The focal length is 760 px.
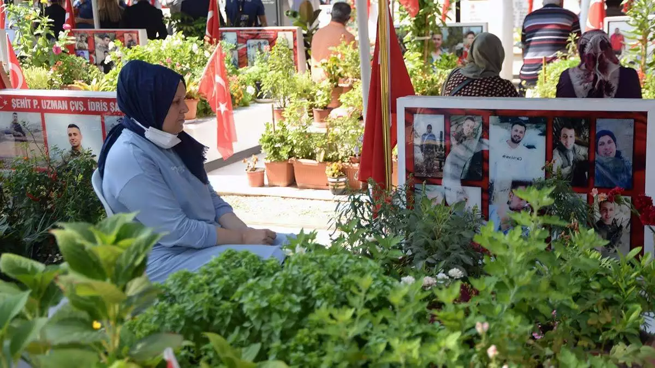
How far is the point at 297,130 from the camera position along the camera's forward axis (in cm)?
668

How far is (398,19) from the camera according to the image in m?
9.02

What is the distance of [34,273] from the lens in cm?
127

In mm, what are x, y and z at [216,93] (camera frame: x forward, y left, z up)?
(7086, 1036, 845)

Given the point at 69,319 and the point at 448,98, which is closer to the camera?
the point at 69,319

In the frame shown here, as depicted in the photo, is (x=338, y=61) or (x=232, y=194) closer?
(x=232, y=194)

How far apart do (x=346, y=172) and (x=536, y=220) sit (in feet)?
15.5

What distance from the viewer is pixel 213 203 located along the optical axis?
11.5 feet

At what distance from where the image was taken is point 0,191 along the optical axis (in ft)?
13.1

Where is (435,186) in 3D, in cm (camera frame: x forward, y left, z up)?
(344, -49, -1)

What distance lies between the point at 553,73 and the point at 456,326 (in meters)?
6.87

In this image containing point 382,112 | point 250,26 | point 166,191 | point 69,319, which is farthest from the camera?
point 250,26

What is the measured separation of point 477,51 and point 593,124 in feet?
5.25

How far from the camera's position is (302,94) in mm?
8953

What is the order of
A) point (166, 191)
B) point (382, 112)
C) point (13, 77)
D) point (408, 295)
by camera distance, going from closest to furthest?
point (408, 295), point (166, 191), point (382, 112), point (13, 77)

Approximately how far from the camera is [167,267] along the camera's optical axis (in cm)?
297

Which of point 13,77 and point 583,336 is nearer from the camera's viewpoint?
point 583,336

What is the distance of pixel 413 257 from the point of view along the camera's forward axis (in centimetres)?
281

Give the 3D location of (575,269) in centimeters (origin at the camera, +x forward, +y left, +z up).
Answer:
(196, -64, -22)

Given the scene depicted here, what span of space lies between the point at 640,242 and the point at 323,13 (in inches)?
516

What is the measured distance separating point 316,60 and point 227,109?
2.77 m

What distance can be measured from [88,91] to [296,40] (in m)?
5.73

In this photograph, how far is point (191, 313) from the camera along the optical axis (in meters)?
1.50
